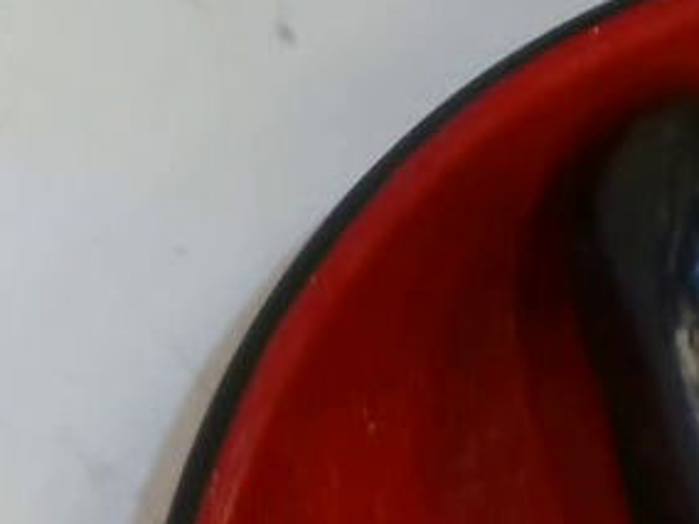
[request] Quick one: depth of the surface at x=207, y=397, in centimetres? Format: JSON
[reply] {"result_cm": 23.9}
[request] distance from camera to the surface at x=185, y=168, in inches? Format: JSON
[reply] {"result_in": 10.0}
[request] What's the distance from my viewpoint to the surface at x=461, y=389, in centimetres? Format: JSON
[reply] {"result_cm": 23.2}
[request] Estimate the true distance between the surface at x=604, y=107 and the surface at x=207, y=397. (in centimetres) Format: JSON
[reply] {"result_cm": 7.7}
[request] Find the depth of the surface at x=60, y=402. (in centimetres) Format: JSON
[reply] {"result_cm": 23.9}
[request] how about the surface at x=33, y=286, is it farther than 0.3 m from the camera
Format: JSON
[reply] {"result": false}
